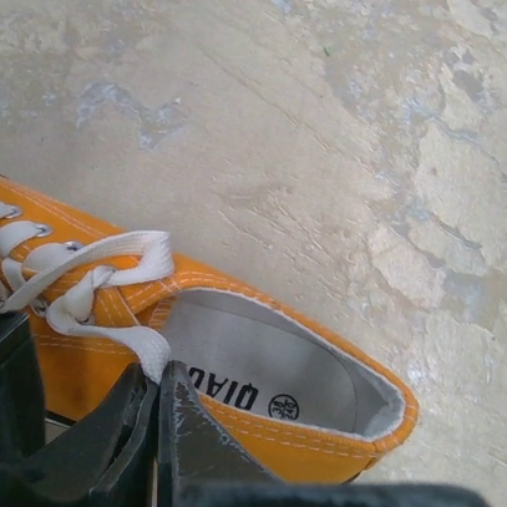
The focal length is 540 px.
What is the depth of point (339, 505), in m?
0.032
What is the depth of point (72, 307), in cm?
16.2
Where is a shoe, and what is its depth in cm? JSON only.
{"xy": [126, 303], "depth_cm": 16.3}
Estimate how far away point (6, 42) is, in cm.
29.1
